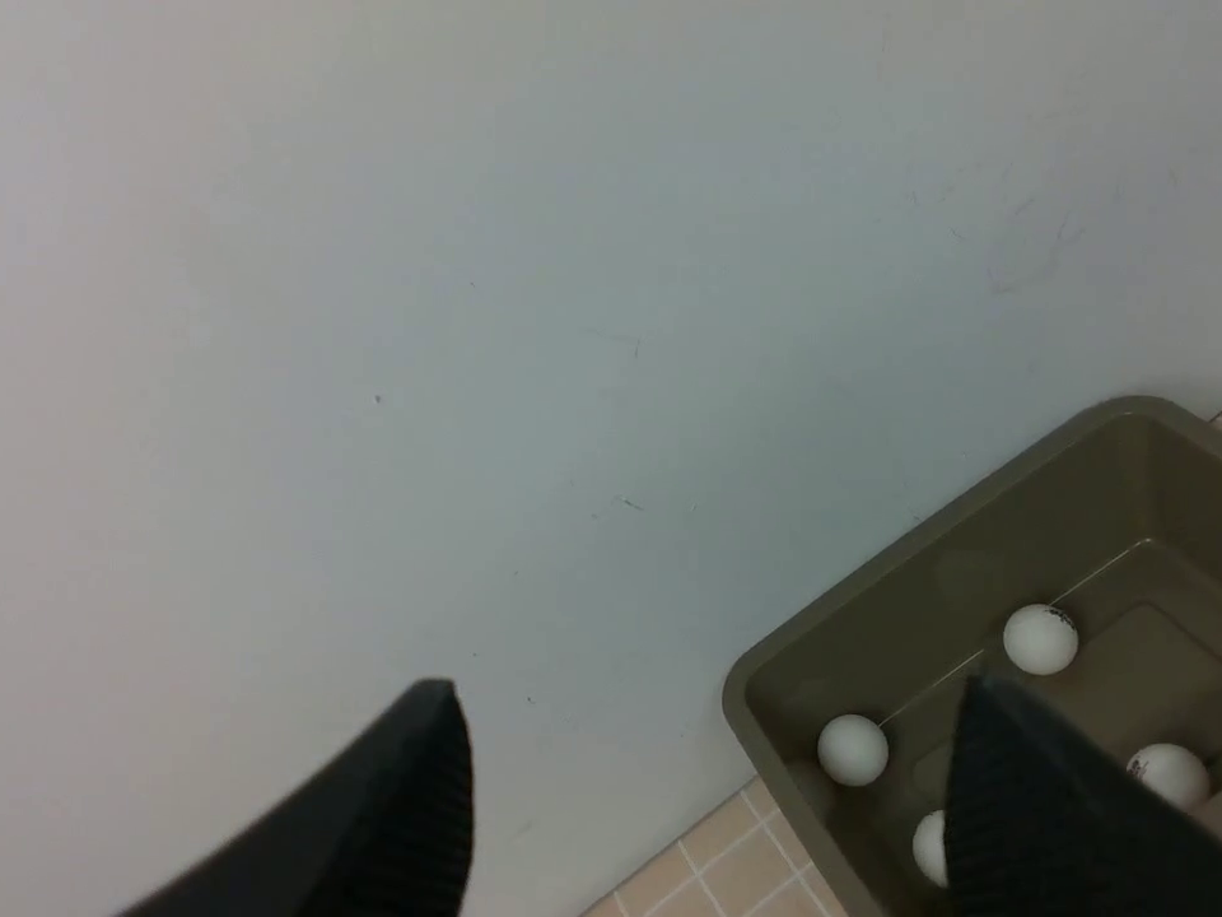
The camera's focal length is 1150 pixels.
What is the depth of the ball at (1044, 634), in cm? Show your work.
True span ≈ 4.0 cm
Edge pixels: (1015, 664), (1064, 614)
Span in the image = √((1064 - 1015)² + (664 - 614)²) = 70 px
Depth = focal length × true span / span in the image = 1150 × 4.0 / 70 = 65.7 cm
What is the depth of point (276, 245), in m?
0.423
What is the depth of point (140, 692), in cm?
48.8
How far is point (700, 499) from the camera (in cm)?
58.0
